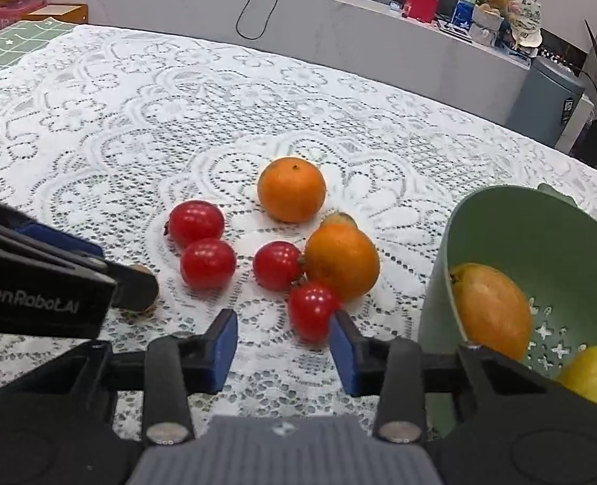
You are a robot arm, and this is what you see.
Looking at this photo, would you say the spot at pixel (x=25, y=221) is nearer to the camera than the spot at pixel (x=580, y=311)? True or false? -> true
Looking at this photo, would you say the spot at pixel (x=263, y=41) is nearer to the camera than the spot at pixel (x=374, y=380)? True or false? -> false
Looking at this photo, would you say the spot at pixel (x=462, y=176) is nearer to the camera than the spot at pixel (x=59, y=201)? True or false? -> false
How far is the spot at pixel (x=139, y=187) from me, looking through this camera? A rough figure will do. -> 278 millimetres
Work out how far the spot at pixel (x=25, y=221) is from the spot at pixel (x=580, y=311). A rough figure will do. -> 356 millimetres
